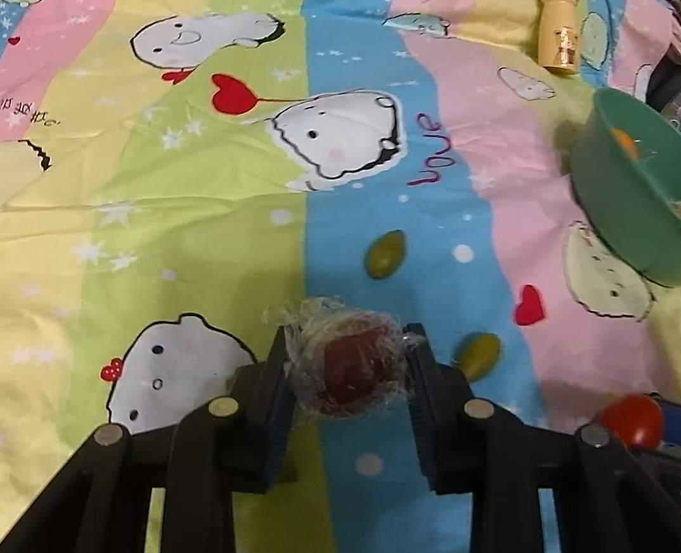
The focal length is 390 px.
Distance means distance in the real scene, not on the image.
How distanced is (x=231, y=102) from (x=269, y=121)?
51 mm

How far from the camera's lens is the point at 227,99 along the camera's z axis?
26.5cm

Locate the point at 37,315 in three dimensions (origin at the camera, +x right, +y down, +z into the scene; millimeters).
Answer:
(-159, 25, 158)

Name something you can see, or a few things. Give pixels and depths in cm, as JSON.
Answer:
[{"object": "yellow bottle", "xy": [558, 29], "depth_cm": 42.0}, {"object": "bowl", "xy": [628, 197], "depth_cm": 22.4}]

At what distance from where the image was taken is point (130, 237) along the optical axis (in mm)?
192

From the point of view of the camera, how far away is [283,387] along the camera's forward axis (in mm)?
96

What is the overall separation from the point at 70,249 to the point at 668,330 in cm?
40.8

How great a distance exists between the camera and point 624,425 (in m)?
0.114

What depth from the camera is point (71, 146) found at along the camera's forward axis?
222 millimetres

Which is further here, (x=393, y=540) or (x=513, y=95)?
(x=513, y=95)

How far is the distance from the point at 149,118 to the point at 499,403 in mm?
270

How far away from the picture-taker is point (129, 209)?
0.635 feet

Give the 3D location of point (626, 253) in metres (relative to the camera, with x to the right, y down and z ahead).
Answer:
(0.228, -0.013, 0.250)

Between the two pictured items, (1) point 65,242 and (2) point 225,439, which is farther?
(1) point 65,242

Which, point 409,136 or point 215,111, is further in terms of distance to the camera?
point 409,136

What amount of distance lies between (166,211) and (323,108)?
0.137 metres

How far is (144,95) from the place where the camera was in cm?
26.4

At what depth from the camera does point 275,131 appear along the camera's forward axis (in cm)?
24.0
